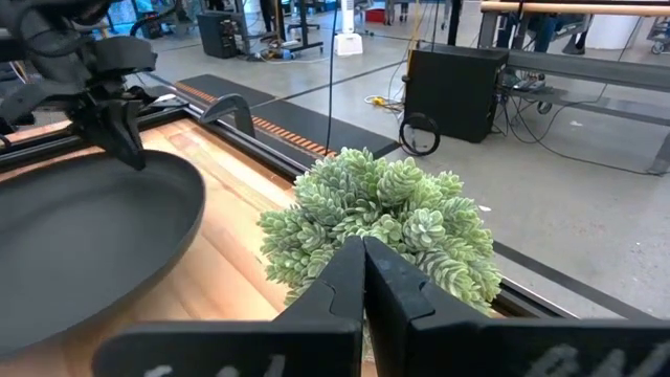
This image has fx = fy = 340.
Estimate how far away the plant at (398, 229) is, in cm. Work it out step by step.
Actual size ≈ 14.6 cm
Edges: (259, 223), (490, 234)
Apparent size = sqrt((490 - 259)^2 + (234 - 223)^2) = 231 px
Distance = focal length * actual size / apparent size = 340 * 14.6 / 231 = 21.5 cm
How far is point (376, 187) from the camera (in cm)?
21.0
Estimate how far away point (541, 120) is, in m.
2.680
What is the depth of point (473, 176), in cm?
203.3
